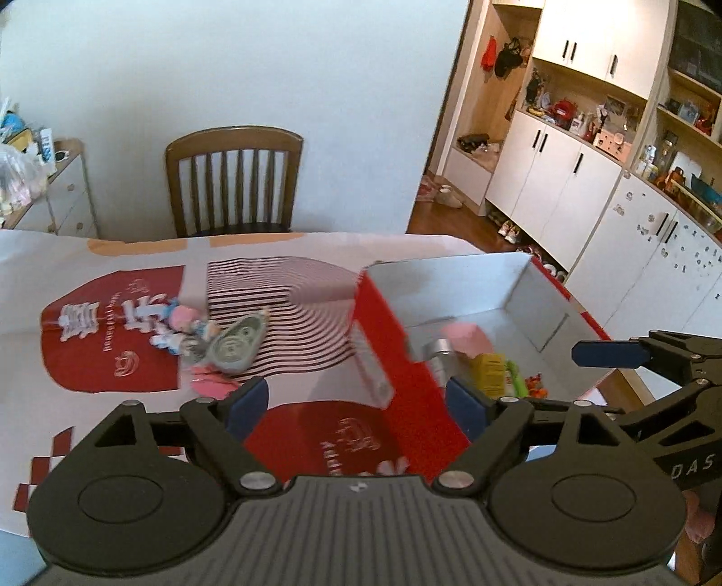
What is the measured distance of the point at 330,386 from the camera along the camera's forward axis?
1.176 feet

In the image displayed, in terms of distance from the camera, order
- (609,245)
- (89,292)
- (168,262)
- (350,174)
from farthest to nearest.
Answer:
(609,245) → (350,174) → (168,262) → (89,292)

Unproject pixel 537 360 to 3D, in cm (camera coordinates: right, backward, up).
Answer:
(26.5, -44.2, -8.9)

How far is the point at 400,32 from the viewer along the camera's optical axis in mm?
869

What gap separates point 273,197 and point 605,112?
2273 mm

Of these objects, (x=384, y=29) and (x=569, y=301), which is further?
(x=384, y=29)

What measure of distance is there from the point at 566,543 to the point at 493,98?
10.894ft

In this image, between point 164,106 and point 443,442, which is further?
point 164,106

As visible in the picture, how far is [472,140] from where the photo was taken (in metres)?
2.680

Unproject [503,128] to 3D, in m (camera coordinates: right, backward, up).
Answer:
(1.280, -2.487, 1.509)

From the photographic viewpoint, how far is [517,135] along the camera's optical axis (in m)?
2.073

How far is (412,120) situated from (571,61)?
1519 millimetres

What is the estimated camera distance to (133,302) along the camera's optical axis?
0.365 m

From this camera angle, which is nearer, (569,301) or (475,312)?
(569,301)

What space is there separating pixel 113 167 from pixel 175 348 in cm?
94.2

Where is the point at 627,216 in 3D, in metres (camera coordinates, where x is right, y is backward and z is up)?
(1.528, -1.417, 0.474)

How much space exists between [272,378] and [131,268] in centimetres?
29.4

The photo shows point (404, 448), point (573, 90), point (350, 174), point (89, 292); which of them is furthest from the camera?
point (573, 90)

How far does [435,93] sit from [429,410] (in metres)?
1.211

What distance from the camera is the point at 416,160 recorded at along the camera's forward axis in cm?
126.6

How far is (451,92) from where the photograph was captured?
2.544 meters

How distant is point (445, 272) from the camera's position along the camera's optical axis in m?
0.403

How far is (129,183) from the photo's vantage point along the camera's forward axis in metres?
0.910
